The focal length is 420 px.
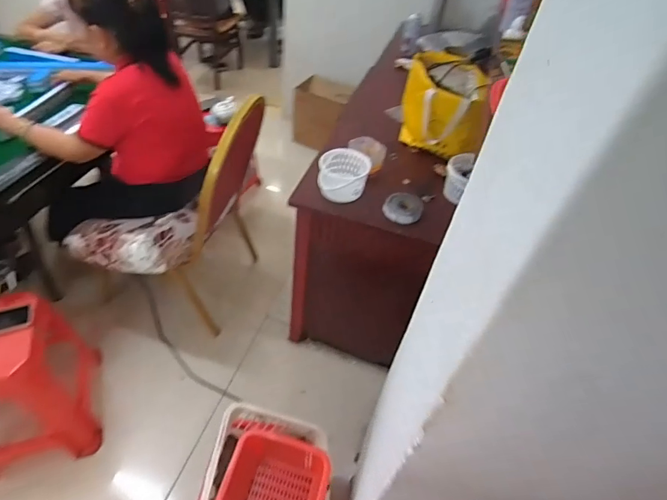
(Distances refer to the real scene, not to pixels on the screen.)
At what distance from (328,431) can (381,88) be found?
1.331m

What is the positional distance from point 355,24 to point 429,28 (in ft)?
1.760

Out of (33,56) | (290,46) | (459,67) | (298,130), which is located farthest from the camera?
(298,130)

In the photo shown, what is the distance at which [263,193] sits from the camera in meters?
2.430

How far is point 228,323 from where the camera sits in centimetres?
172.2

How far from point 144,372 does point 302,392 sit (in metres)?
0.602

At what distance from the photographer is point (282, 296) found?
1911 mm

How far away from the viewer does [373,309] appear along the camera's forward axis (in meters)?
1.461

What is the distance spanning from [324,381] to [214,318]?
1.663 ft

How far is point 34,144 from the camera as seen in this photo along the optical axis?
118.6cm

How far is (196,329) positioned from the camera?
5.529 ft

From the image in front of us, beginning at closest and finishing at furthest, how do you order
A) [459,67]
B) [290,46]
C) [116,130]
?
[116,130]
[459,67]
[290,46]

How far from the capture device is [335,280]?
1469mm

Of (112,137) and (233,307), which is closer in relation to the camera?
(112,137)

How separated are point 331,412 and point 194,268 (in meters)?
0.775

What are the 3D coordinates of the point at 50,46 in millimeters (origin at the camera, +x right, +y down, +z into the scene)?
(-1196, -859, 1636)

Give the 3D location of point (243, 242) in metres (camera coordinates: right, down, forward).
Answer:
(-0.414, -0.035, 1.918)

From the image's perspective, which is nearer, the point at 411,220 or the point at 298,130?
the point at 411,220

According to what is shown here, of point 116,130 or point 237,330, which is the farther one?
point 237,330

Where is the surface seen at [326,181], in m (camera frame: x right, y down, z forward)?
(-0.023, -0.195, 1.191)

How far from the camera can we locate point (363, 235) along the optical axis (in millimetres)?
1228

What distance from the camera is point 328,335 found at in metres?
1.703

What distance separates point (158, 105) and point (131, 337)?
3.057 feet
